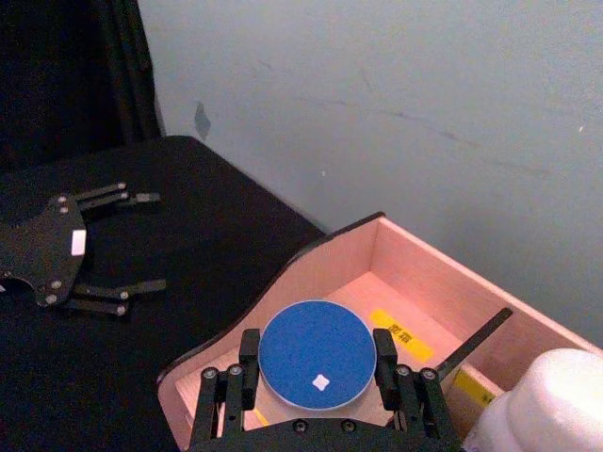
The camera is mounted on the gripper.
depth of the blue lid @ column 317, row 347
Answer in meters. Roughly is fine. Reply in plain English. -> Its depth is about 0.15 m.
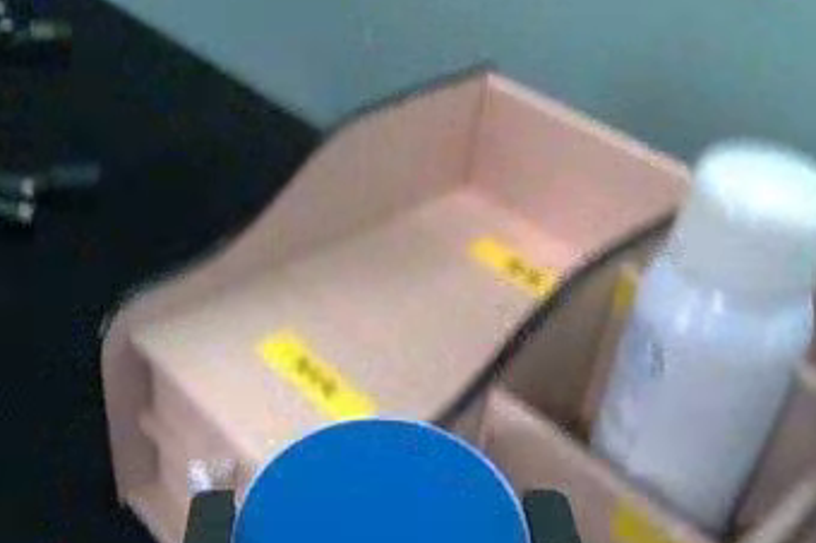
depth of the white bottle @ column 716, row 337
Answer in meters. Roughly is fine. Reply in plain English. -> Its depth is about 0.23 m.
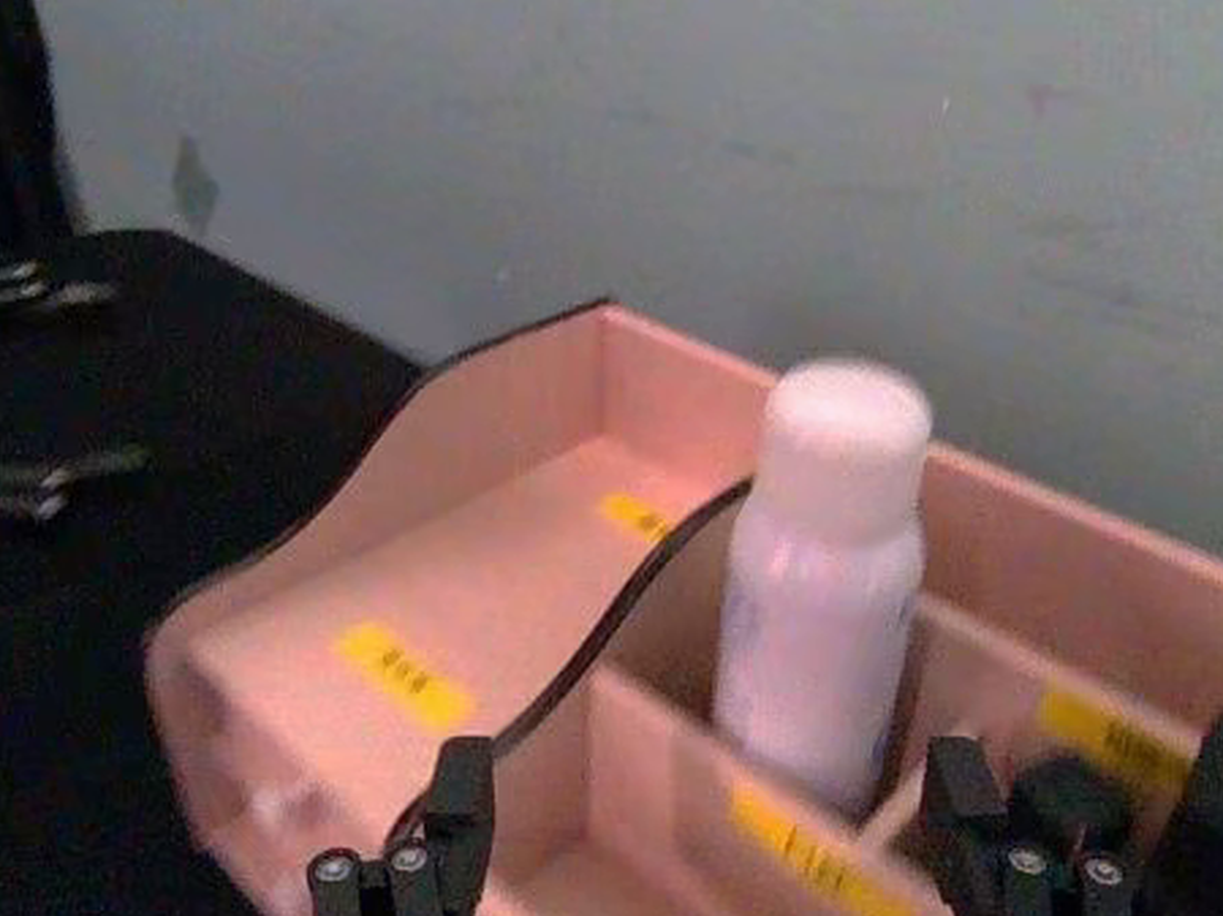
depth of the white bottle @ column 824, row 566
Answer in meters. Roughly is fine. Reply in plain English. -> Its depth is about 0.23 m.
